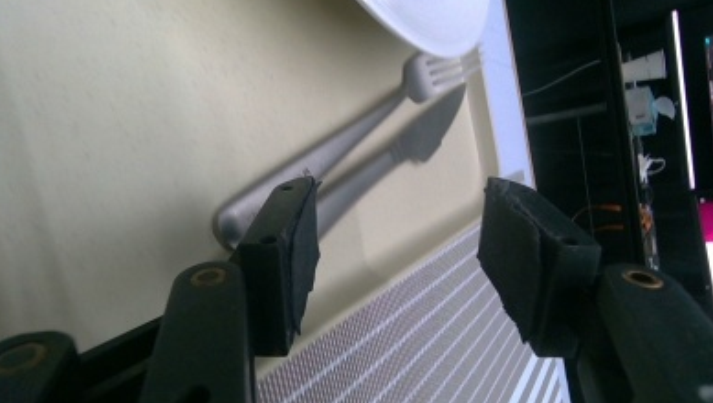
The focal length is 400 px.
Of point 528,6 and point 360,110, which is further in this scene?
point 528,6

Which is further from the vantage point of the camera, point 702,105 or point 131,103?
point 702,105

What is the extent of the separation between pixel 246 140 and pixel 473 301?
184mm

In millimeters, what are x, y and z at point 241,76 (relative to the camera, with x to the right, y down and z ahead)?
(-35, -38, 120)

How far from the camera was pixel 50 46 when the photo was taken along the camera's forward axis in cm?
8.3

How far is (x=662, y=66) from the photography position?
1061 mm

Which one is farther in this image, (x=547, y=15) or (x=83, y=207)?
(x=547, y=15)

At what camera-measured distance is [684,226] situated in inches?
55.49

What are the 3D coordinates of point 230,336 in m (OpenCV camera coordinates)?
(-0.017, 0.019, 0.055)

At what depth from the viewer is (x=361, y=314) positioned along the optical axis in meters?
0.160

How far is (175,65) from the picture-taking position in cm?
10.5

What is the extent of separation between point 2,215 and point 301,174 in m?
0.075

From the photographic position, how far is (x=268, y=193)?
0.122m

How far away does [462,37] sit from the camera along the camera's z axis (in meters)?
0.185

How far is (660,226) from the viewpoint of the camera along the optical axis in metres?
1.455

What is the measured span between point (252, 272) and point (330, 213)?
0.227 feet

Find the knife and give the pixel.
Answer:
(420, 140)

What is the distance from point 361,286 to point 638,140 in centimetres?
129.6
